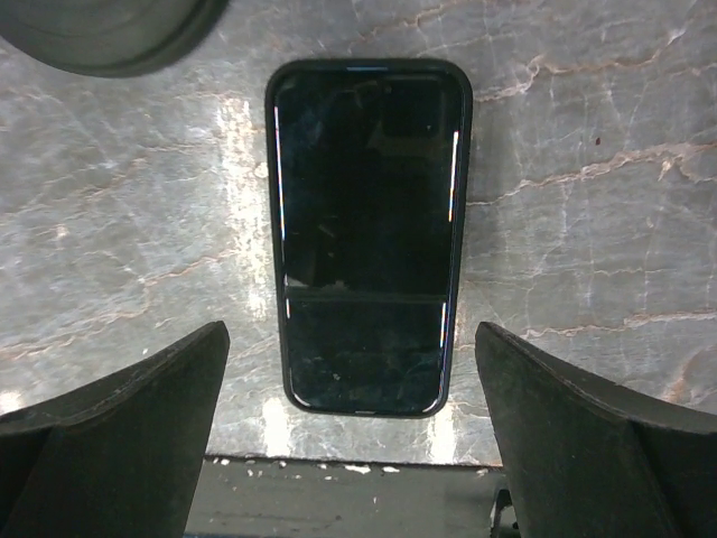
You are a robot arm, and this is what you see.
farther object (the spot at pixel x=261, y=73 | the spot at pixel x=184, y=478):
the spot at pixel x=261, y=73
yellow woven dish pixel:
yellow woven dish not found
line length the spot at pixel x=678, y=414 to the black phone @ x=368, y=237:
4.8 in
